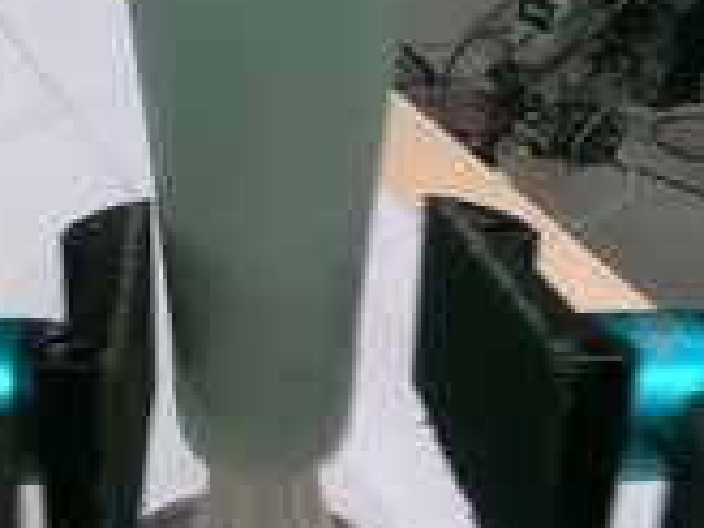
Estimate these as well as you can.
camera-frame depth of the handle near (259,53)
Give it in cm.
About 7.5 cm
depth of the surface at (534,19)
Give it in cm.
About 180.0 cm
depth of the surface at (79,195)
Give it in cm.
About 53.2 cm
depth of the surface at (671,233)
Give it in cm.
About 160.6 cm
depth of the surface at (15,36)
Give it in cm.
About 64.1 cm
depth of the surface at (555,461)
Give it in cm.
About 8.0 cm
